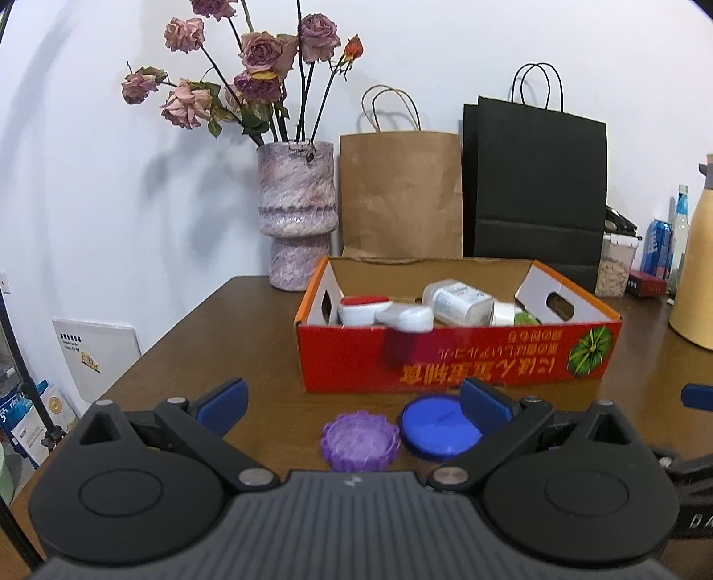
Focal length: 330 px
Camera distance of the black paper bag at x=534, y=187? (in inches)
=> about 17.6 inches
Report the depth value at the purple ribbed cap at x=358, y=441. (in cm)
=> about 21.0 centimetres
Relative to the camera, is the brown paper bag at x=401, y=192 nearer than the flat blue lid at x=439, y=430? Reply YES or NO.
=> NO
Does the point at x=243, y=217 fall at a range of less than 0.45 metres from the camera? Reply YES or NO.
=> NO
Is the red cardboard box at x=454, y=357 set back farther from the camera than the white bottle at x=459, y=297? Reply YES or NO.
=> NO
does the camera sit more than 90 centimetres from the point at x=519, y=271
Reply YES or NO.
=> NO
